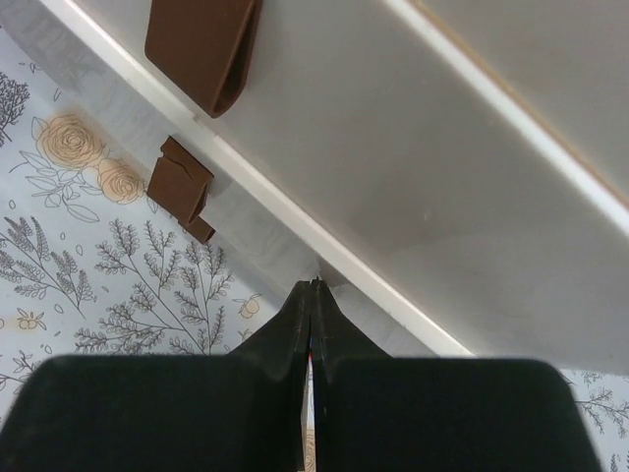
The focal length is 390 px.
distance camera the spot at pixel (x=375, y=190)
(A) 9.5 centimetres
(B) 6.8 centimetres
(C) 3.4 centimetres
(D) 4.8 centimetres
(A)

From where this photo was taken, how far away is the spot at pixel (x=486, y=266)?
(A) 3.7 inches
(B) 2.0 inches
(A)

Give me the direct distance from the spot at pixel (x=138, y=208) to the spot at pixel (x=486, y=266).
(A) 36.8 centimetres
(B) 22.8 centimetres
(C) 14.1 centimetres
(B)

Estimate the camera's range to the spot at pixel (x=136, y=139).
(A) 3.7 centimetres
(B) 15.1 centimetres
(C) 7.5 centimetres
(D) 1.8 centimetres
(B)

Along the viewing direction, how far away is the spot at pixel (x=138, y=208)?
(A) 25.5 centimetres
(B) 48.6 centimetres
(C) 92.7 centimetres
(A)

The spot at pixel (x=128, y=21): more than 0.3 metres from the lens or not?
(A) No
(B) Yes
(A)

